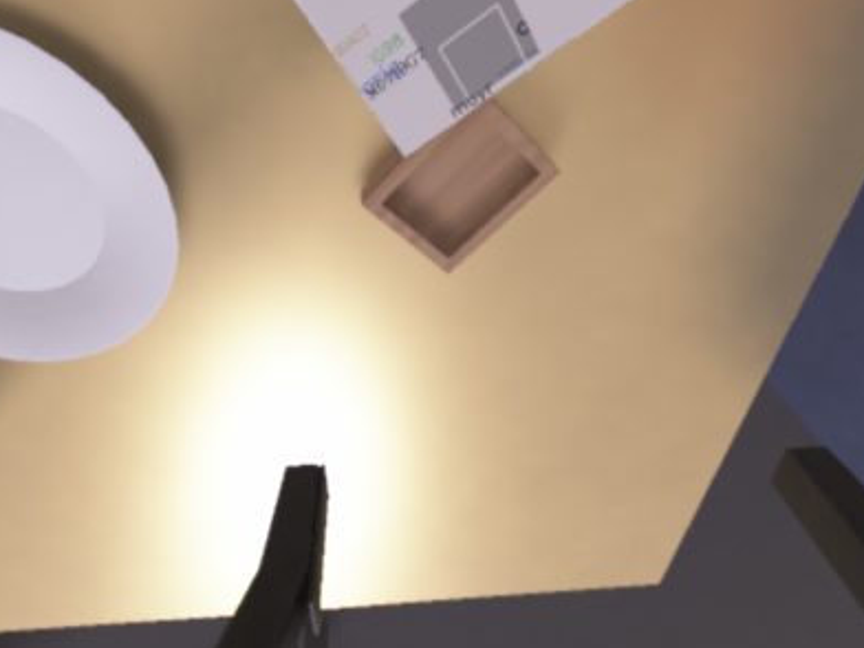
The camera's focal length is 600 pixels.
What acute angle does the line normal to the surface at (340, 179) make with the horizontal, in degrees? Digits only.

90

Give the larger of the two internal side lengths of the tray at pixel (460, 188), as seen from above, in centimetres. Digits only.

6

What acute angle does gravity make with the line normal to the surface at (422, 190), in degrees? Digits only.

0

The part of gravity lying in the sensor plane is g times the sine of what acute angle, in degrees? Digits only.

38

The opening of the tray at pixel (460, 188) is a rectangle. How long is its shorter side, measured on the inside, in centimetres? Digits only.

5

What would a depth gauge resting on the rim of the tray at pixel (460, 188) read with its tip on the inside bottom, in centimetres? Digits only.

1

